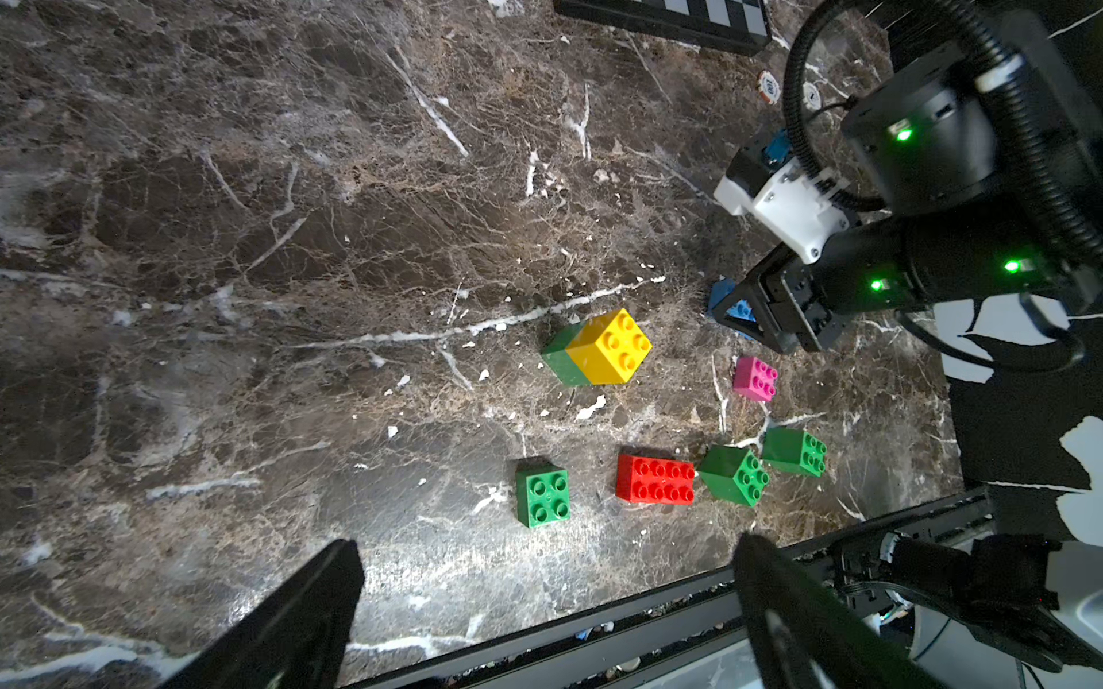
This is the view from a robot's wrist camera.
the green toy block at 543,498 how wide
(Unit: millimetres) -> 35
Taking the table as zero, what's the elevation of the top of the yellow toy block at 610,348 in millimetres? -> 80
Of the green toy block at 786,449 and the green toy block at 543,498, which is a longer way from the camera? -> green toy block at 786,449
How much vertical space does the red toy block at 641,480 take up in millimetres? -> 24
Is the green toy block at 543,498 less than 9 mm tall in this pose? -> nope
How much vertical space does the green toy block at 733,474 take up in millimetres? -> 42
